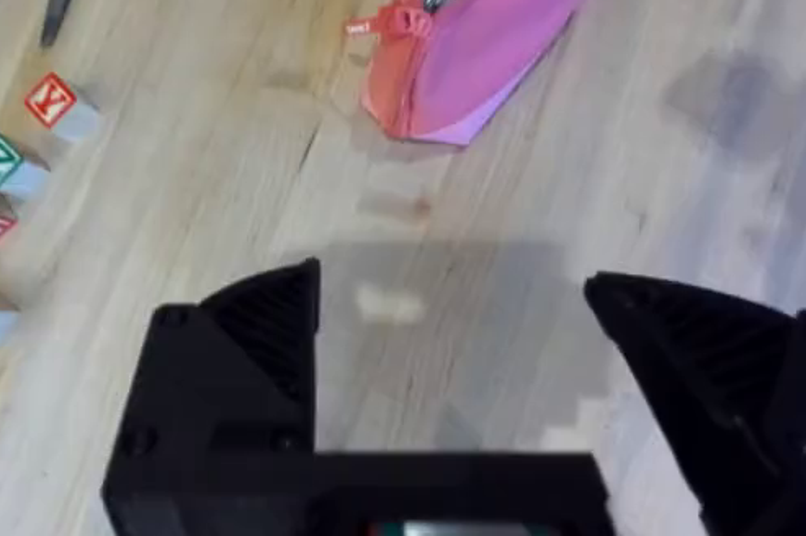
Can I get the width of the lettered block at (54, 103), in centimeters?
Around 2.9 cm, I'd say.
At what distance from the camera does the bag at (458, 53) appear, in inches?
Somewhere near 12.5 in.
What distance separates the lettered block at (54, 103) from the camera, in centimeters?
The lettered block at (54, 103) sits about 39.5 cm away.
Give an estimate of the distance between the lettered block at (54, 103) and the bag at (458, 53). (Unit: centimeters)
Straight line: 26.2 cm.
